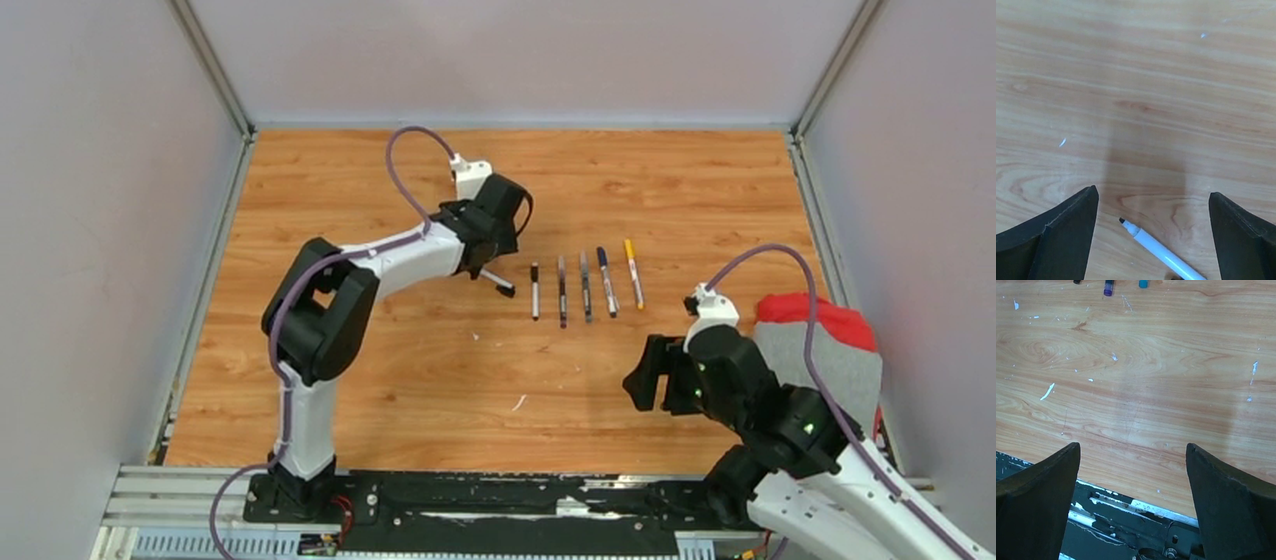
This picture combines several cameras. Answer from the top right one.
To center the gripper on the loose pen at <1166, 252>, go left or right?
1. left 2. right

2.

